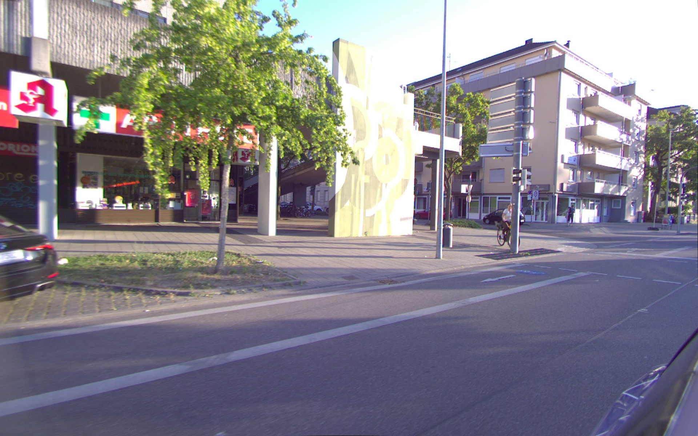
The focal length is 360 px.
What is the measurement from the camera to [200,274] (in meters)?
7.23

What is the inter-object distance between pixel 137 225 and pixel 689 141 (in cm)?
5748

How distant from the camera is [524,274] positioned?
8813mm

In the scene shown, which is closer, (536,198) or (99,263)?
(99,263)

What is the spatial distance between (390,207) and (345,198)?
2.71 m

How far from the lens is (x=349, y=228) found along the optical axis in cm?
1599

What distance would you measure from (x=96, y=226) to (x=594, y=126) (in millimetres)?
41384

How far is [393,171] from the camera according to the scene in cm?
1734

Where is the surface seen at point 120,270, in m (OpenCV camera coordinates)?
(-4.73, 1.15, 7.61)

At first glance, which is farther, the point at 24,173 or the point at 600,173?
the point at 600,173

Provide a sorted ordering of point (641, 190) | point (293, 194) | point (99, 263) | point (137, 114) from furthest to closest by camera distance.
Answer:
point (641, 190), point (293, 194), point (99, 263), point (137, 114)

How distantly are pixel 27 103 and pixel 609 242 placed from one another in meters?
22.8

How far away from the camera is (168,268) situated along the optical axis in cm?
812

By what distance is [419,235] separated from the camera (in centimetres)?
1715

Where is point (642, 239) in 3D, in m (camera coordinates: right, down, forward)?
(15.63, 1.30, 18.91)

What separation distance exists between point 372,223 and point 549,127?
2689 cm

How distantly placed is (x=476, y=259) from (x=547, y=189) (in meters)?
28.5

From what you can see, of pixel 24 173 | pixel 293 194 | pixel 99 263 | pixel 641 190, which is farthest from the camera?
pixel 641 190

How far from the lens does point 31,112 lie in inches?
358

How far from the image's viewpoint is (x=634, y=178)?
41.6 m

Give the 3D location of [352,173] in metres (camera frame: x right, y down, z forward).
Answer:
(0.37, -1.73, 15.88)

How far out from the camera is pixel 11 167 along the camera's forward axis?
1438cm

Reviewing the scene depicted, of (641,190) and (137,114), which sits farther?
(641,190)
